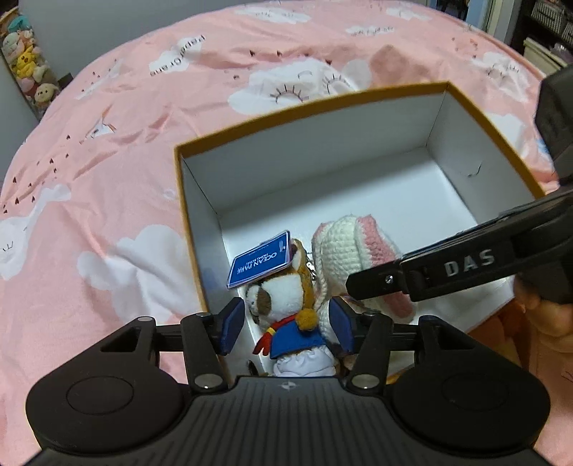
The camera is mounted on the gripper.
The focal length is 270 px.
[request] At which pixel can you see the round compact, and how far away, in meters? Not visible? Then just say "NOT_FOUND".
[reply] NOT_FOUND
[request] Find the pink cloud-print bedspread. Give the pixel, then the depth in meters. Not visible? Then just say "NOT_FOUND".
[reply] (108, 161), 0.329 metres
